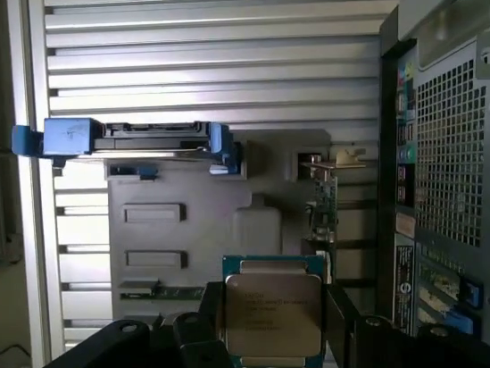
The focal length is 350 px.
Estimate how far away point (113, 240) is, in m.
0.351
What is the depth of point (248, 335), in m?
0.145
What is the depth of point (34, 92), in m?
0.359
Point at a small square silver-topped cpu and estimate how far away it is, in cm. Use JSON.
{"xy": [273, 310], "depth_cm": 14.4}
